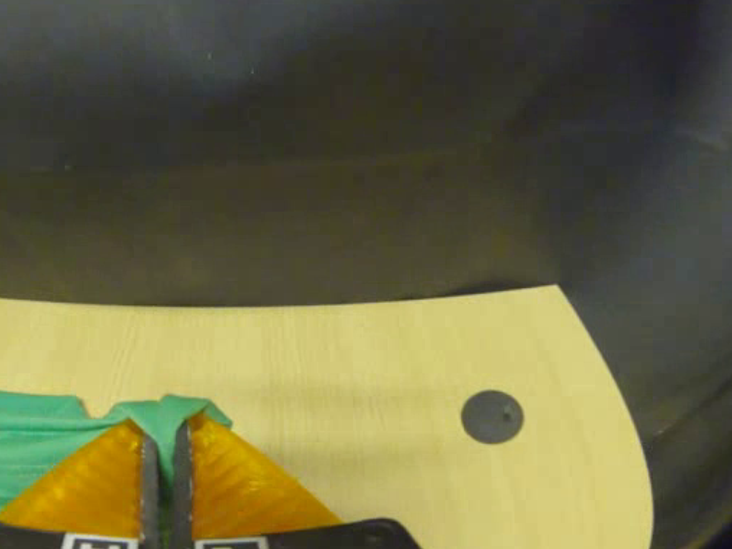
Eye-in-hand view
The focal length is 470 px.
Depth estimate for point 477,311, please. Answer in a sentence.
Along the camera's viewing axis, point 477,311 is 450 millimeters out.
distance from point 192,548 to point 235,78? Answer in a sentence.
A straight line from point 192,548 to point 235,78 would be 233 millimeters long.
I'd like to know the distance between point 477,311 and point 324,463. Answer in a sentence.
In the real scene, point 477,311 and point 324,463 are separated by 223 millimeters, point to point.
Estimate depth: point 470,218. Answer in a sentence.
From the look of it, point 470,218 is 355 millimeters from the camera.
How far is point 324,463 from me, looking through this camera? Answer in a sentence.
The depth at point 324,463 is 303 millimeters.
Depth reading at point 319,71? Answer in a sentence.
Along the camera's viewing axis, point 319,71 is 223 millimeters out.
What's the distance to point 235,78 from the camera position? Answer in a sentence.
Point 235,78 is at a depth of 215 millimeters.
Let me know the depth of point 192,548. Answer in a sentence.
The z-distance from the camera to point 192,548 is 67 millimeters.
